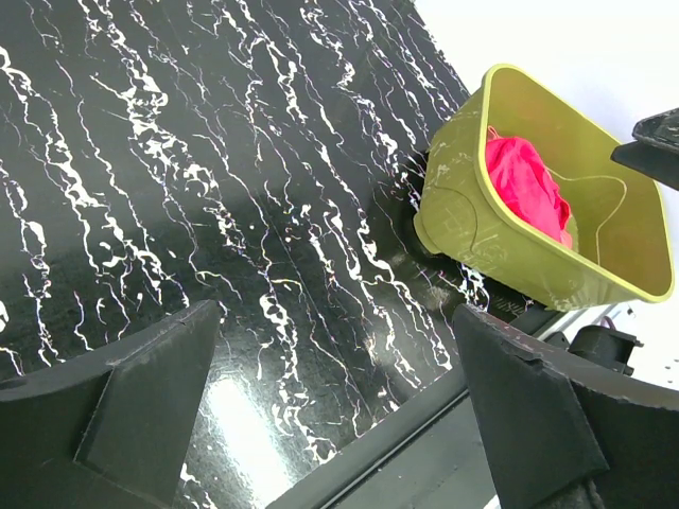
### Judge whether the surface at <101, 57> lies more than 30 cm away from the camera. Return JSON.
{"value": true}

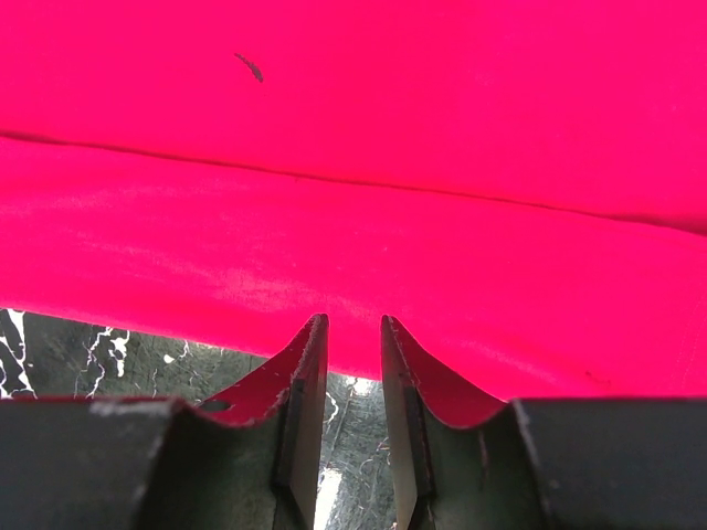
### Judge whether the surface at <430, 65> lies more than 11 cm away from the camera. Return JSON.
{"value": true}

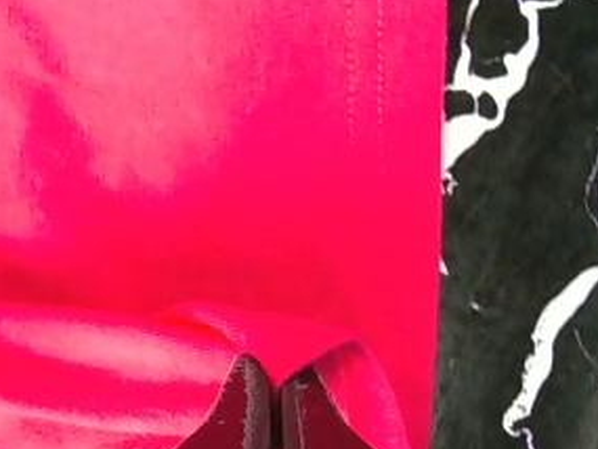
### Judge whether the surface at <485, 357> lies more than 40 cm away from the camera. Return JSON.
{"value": false}

